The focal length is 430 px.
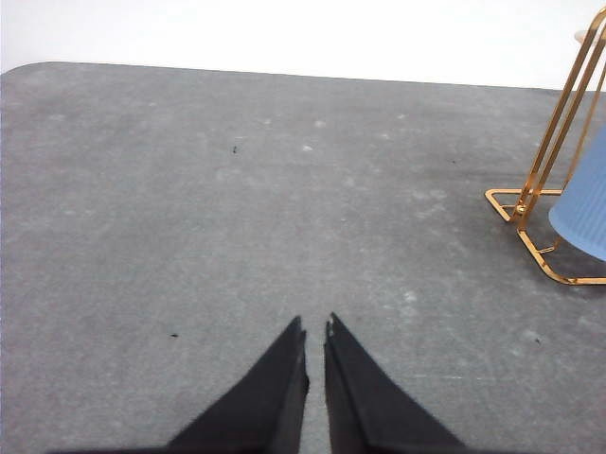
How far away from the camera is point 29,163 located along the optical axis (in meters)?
0.41

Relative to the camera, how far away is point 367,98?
0.62 metres

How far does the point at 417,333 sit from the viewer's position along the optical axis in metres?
0.27

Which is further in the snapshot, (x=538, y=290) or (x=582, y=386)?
(x=538, y=290)

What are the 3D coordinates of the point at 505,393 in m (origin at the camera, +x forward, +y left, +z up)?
(0.237, -0.104, -0.092)

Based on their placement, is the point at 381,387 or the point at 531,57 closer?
the point at 381,387

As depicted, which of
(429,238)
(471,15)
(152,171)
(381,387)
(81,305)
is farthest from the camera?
(471,15)

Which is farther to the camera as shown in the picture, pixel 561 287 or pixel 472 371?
pixel 561 287

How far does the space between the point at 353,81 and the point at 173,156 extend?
360 millimetres

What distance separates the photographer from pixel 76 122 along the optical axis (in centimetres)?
48.9

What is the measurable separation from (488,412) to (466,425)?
1.6 cm

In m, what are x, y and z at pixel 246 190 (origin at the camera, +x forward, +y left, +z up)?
(0.393, 0.063, 0.033)

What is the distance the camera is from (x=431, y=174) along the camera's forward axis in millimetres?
444

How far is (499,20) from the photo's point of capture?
2.131ft

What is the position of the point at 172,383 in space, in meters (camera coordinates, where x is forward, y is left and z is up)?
(0.227, 0.075, -0.083)

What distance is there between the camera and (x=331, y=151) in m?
0.47

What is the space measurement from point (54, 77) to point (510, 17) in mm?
670

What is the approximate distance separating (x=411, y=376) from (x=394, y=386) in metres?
0.17

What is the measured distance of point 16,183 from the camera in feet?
1.24

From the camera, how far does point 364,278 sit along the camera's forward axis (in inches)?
12.04

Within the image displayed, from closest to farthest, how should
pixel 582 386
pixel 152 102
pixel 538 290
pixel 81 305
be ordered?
pixel 582 386
pixel 81 305
pixel 538 290
pixel 152 102

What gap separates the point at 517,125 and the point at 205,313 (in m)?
0.49

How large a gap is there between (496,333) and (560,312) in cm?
5.5
